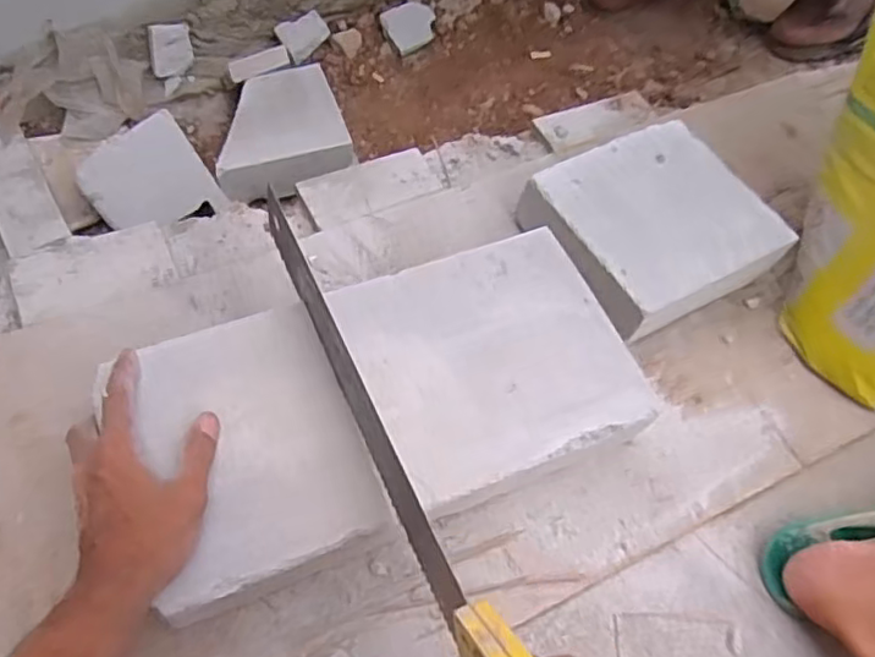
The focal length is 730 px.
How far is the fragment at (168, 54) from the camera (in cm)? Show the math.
Edge pixels: (170, 23), (170, 77)
Actual size ≈ 8.3 cm
Size in the image = 77 - 23 = 54 px
Depth = focal length · actual size / size in the image = 730 · 8.3 / 54 = 112.2 cm
